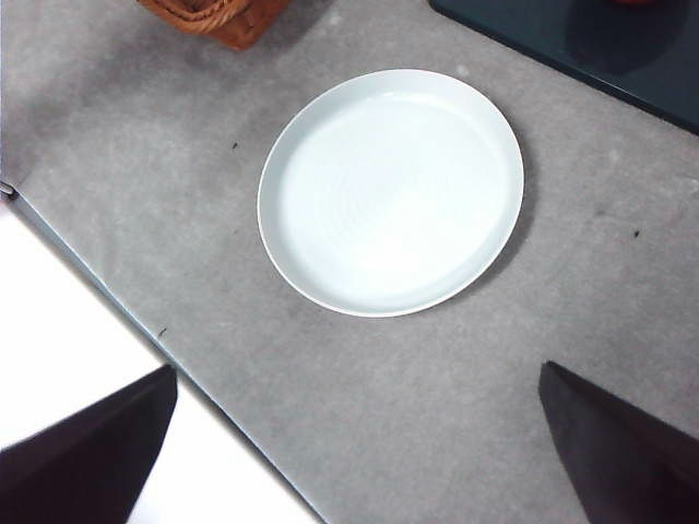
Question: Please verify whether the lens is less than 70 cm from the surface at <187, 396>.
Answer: Yes.

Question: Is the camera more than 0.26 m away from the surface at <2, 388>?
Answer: Yes.

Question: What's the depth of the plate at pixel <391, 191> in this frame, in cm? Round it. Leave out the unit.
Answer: 35

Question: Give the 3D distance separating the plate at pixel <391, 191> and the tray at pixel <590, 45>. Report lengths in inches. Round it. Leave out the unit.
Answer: 7

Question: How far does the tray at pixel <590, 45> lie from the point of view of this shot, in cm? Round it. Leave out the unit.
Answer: 35

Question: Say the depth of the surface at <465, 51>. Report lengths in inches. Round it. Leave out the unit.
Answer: 15

